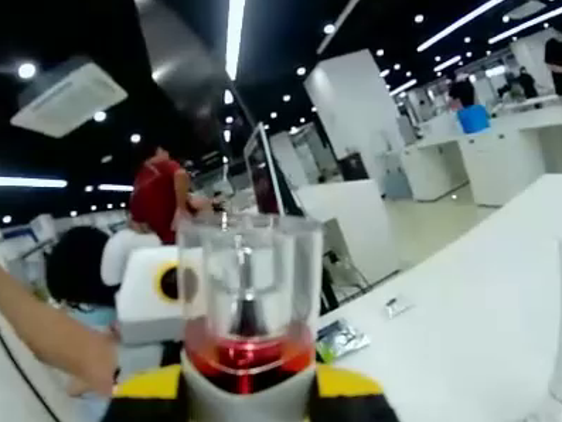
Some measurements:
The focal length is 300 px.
(1) Find the distance between the surface at (469, 227) and the camera. (Unit: meters) Roughly is fine.
Solution: 2.2
(2) What's the depth of the surface at (98, 112) in this frame? (Unit: meters) Roughly is fine.
Solution: 2.5
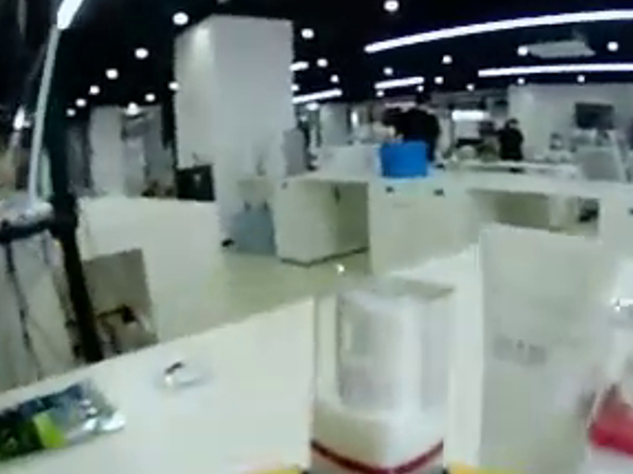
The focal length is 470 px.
(3) Find the distance between the surface at (342, 65) and the camera. (Unit: meters) Roughly is fine.
Solution: 5.5
(4) What's the depth of the surface at (356, 256) in this frame? (Unit: meters) Roughly is fine.
Solution: 3.9
